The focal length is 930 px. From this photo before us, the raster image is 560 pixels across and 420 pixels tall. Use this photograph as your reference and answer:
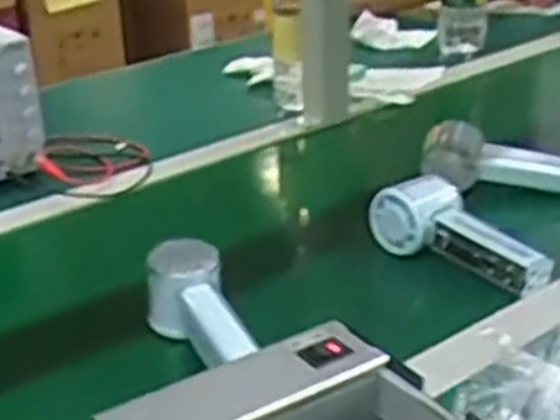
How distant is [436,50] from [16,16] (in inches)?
61.23

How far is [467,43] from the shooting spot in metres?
1.215

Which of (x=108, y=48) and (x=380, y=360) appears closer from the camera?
(x=380, y=360)

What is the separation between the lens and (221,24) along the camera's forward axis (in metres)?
2.802

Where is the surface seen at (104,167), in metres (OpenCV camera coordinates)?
(-0.180, -0.044, 0.949)

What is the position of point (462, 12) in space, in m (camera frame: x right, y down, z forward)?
(0.232, -0.251, 1.219)

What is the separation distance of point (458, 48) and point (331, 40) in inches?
12.51

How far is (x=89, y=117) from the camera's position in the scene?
6.251ft

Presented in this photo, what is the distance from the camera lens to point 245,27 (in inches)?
103.91

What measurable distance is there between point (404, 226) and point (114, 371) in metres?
0.263

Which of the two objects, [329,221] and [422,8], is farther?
[422,8]

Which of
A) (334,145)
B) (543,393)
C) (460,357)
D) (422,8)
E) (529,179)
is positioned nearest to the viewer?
(543,393)

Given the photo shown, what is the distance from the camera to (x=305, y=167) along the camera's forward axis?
1.086m

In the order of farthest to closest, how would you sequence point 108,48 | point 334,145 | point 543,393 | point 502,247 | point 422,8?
point 108,48 → point 422,8 → point 334,145 → point 502,247 → point 543,393

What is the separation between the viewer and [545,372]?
1.918 ft

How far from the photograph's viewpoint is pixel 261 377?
0.385 meters

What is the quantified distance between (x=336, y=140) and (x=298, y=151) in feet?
0.163

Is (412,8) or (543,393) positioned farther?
(412,8)

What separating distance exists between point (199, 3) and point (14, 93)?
209.2 centimetres

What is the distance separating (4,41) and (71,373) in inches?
13.78

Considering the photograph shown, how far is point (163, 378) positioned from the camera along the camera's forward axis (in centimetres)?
66.7

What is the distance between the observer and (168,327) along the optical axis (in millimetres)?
675

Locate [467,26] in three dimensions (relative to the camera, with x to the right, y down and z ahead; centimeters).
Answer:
(23.9, -23.4, 122.1)
